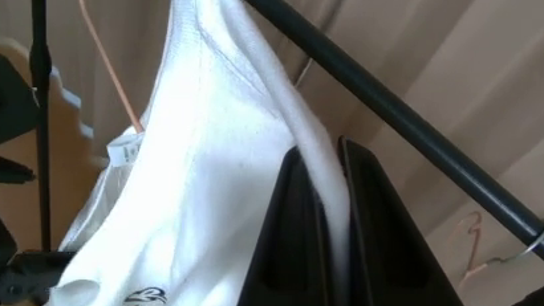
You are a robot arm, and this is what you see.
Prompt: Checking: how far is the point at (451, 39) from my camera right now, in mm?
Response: 594mm

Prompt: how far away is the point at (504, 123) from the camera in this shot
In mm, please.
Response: 615mm

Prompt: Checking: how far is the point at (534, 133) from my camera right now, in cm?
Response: 59.5cm

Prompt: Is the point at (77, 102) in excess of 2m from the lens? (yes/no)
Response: No

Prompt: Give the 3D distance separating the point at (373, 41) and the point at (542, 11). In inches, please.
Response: 9.5in

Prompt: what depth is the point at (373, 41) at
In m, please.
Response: 0.677m

